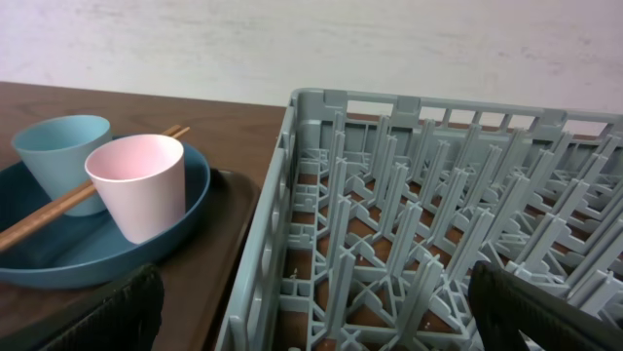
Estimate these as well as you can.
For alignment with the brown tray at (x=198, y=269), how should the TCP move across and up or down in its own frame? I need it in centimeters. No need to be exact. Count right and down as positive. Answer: (-10, 12)
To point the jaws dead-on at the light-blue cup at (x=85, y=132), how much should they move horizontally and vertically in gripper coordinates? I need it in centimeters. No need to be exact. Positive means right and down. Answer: (-23, 2)
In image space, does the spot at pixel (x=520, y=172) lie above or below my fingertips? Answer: above
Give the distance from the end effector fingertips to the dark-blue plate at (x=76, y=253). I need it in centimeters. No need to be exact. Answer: 28
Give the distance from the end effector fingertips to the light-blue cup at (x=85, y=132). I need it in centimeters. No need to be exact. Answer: 33
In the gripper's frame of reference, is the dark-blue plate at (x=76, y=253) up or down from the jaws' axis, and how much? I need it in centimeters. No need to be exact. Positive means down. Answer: 11
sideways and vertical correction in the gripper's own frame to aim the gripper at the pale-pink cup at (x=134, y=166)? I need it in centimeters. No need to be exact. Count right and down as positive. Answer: (-17, 5)
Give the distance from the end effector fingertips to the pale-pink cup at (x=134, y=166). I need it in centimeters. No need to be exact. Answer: 27
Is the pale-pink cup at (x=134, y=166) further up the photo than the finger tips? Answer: yes
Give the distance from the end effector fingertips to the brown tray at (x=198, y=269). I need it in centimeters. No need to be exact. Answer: 22
